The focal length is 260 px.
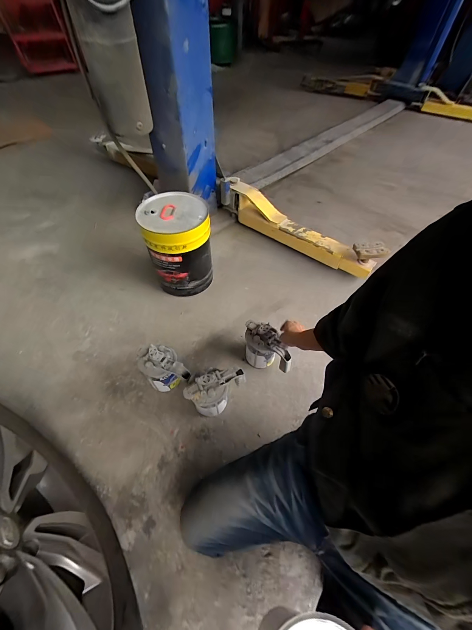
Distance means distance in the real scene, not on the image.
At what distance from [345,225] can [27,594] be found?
1696 millimetres

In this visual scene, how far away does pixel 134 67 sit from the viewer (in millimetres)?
842

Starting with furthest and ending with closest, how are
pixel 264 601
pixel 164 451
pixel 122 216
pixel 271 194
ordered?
1. pixel 271 194
2. pixel 122 216
3. pixel 164 451
4. pixel 264 601

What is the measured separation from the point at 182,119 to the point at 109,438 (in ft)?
3.915

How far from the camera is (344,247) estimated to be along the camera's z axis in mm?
1143

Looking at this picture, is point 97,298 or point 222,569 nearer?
point 222,569

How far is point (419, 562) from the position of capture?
0.723ft

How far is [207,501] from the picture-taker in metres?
0.563

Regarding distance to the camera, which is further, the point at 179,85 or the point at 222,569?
the point at 179,85

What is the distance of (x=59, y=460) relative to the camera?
66.5cm

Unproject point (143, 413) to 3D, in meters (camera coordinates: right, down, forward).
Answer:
(-0.302, 0.322, 0.838)

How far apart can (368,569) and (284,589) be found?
39.3cm

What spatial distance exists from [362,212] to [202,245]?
1.057 meters

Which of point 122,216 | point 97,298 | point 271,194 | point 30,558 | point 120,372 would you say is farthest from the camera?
point 271,194

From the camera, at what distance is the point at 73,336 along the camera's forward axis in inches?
39.13

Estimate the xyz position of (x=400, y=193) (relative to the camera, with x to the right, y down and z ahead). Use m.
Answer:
(0.937, -0.692, 1.454)

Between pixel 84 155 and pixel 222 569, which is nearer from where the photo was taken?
pixel 222 569

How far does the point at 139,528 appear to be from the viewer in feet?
2.186

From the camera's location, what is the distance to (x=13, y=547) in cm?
39.8

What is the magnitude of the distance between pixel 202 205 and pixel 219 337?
19.91 inches

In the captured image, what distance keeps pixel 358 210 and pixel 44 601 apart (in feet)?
5.911

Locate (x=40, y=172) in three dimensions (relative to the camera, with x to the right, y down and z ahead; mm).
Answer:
(-1239, -901, 1622)

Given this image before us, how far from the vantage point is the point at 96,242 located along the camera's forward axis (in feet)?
3.937
